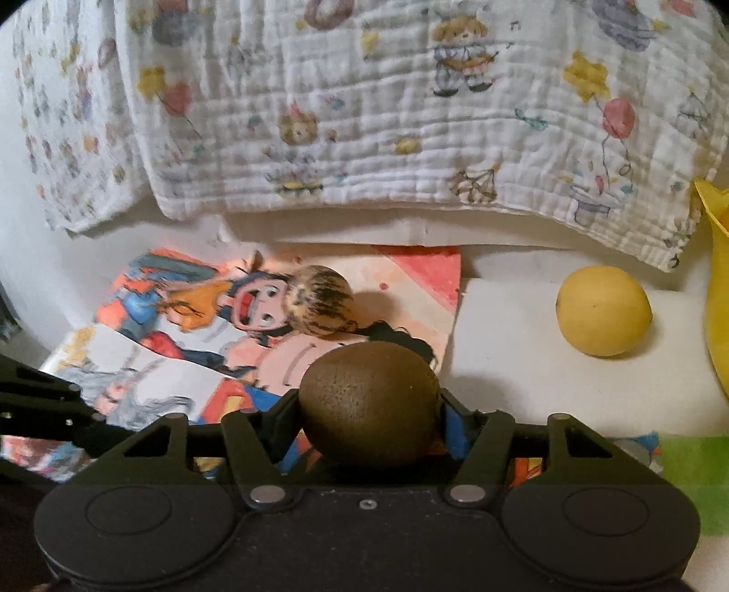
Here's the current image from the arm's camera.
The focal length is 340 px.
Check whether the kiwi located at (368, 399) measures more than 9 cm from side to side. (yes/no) no
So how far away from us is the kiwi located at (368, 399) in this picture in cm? The camera sees the kiwi located at (368, 399) at a depth of 11.5 cm.
